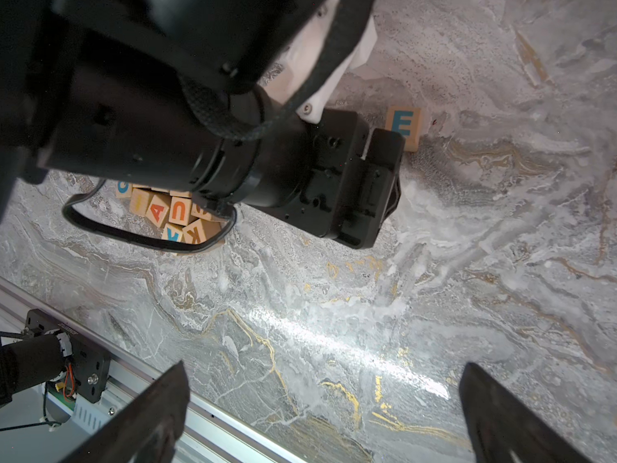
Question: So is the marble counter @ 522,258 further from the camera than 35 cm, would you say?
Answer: no

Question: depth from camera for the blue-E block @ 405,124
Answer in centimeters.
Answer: Looking through the camera, the blue-E block @ 405,124 is about 23.6 cm away.

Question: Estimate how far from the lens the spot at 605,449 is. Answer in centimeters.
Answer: Looking through the camera, the spot at 605,449 is about 20.5 cm away.

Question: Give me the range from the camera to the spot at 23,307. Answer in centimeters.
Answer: The distance from the camera to the spot at 23,307 is 50.7 cm.

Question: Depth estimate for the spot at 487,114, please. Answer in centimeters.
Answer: The camera sees the spot at 487,114 at a depth of 23.7 cm.

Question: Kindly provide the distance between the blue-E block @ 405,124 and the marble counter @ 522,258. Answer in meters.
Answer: The Euclidean distance from the blue-E block @ 405,124 to the marble counter @ 522,258 measures 0.145 m.

